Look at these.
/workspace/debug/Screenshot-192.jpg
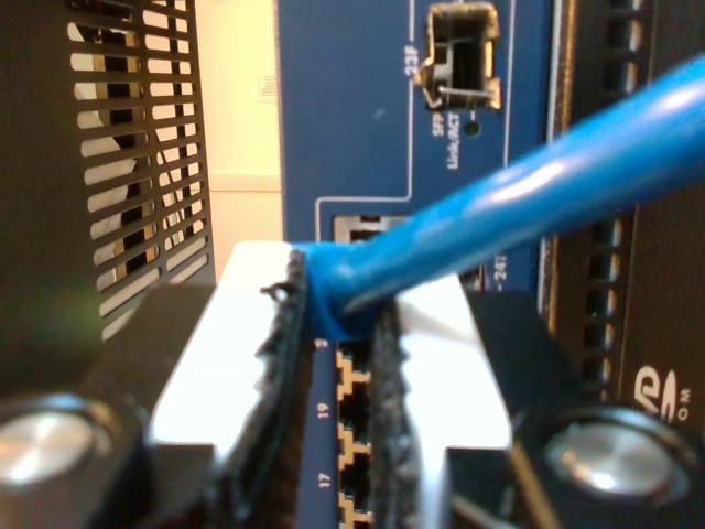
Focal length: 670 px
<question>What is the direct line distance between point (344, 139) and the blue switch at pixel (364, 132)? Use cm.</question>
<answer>0.4 cm</answer>
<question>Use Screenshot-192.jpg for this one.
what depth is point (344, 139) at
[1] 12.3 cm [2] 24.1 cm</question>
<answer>[1]</answer>
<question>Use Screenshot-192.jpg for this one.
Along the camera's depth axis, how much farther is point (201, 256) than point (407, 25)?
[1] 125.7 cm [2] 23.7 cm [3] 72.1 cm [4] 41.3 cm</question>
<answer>[4]</answer>
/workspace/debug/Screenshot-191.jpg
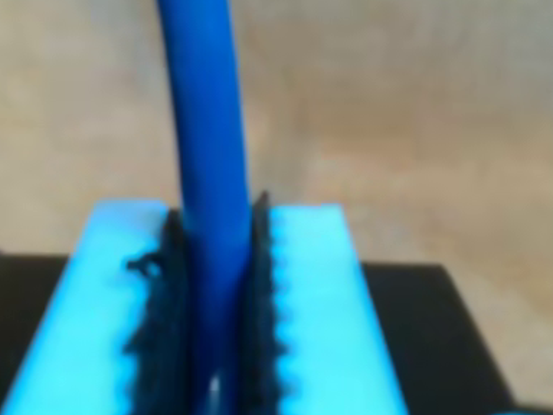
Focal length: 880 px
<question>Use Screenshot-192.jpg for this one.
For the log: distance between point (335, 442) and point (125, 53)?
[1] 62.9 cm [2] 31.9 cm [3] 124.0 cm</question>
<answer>[2]</answer>
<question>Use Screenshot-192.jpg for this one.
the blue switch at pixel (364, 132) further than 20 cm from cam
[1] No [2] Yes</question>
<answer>[1]</answer>
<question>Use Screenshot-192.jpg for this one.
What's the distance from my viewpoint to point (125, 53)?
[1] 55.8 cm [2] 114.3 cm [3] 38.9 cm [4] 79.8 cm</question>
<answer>[3]</answer>
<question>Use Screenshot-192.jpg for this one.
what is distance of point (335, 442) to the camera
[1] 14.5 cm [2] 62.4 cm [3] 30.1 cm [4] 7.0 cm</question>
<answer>[1]</answer>
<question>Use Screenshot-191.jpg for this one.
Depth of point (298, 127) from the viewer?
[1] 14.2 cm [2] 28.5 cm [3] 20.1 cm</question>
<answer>[2]</answer>
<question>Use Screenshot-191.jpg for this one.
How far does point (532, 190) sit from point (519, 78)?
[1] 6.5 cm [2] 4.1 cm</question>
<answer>[2]</answer>
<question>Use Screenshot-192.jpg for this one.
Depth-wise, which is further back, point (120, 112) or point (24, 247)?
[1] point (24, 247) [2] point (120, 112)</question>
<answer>[2]</answer>
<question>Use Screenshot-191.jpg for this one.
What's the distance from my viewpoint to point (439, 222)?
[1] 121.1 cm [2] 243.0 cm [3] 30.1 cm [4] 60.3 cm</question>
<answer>[3]</answer>
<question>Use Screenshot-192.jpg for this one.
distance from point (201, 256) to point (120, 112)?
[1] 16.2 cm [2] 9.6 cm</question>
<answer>[1]</answer>
